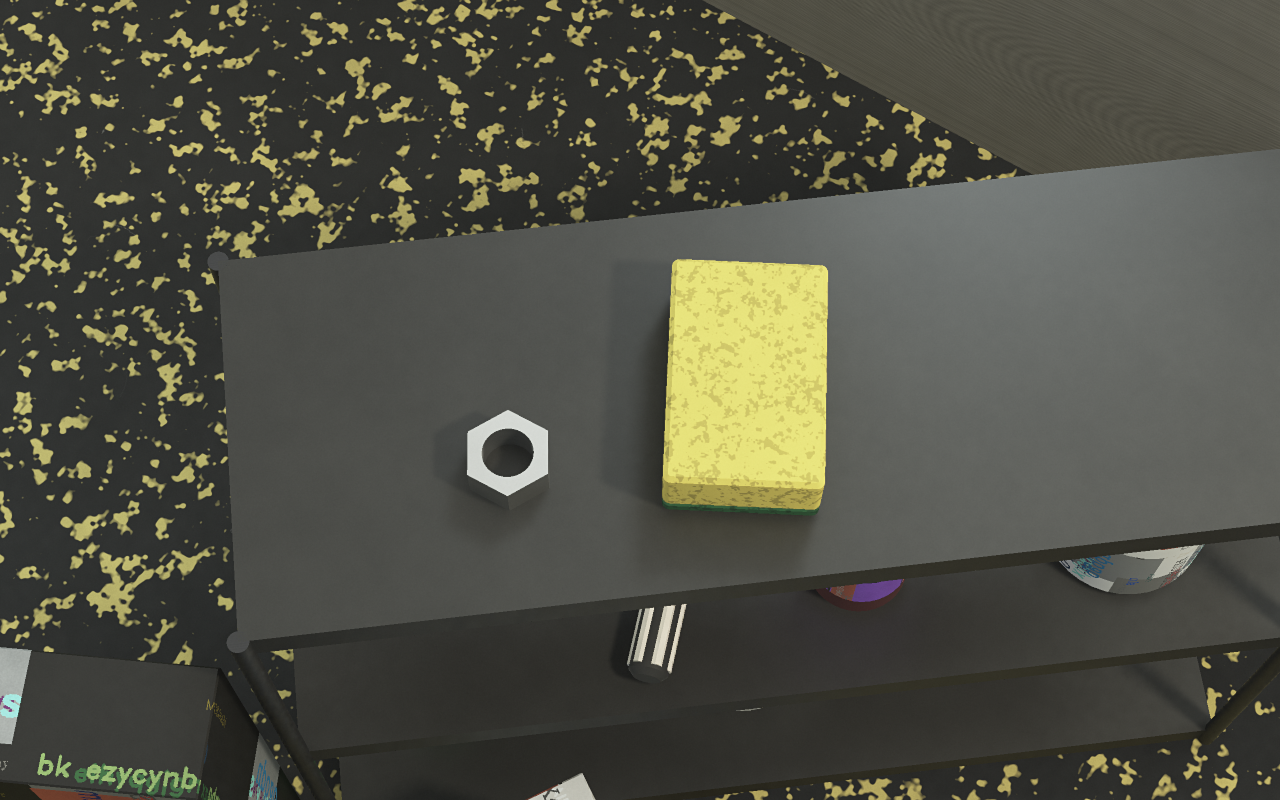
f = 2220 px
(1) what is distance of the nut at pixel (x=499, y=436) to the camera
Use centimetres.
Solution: 89.5
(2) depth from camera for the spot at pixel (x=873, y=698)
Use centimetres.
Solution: 122.7
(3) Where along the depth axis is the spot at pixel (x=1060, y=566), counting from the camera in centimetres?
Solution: 107.2
